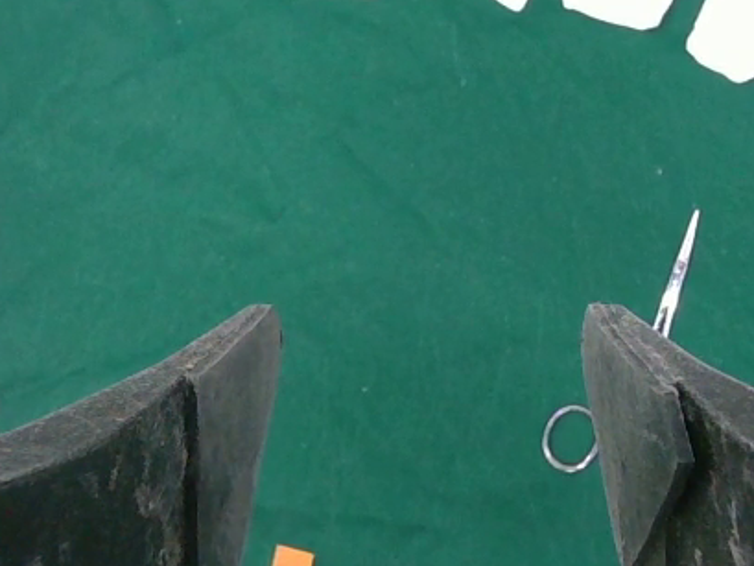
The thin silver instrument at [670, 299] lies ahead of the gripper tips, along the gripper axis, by 4 inches.
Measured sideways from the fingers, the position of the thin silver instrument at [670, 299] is 4 inches to the right.
